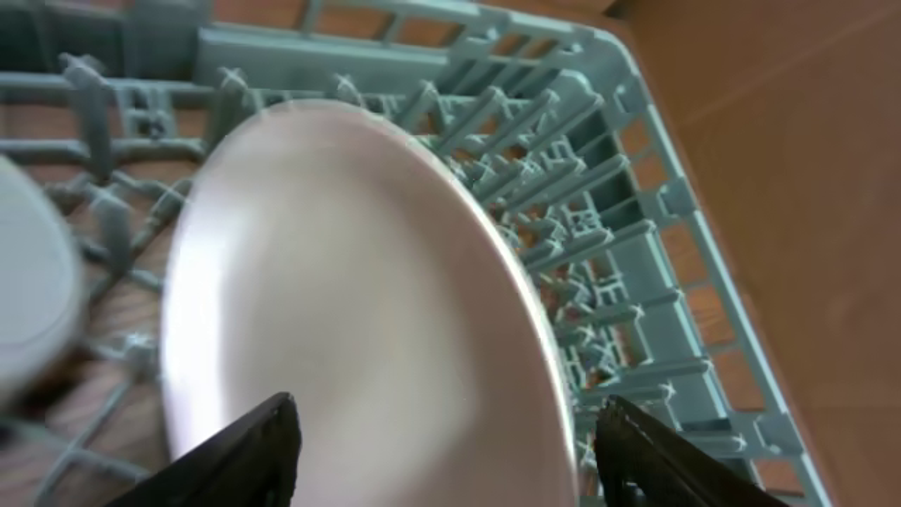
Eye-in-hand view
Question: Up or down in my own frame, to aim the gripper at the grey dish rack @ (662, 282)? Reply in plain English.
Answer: It's down.

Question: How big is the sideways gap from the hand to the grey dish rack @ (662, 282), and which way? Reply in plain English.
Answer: Something like 17cm to the right.

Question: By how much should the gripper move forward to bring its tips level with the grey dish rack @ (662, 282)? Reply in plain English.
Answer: 25cm ahead.

